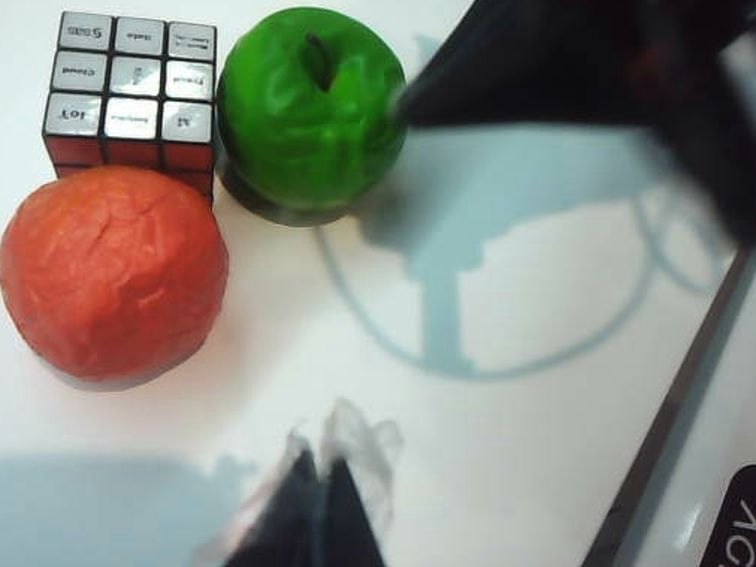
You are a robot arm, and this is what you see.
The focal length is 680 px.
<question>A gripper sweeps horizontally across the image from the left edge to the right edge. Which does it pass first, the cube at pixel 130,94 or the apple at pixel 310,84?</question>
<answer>the cube</answer>
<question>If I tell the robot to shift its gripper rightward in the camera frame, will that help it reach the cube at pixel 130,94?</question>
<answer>no</answer>
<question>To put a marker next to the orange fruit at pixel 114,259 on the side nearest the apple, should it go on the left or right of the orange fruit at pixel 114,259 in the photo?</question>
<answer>right</answer>
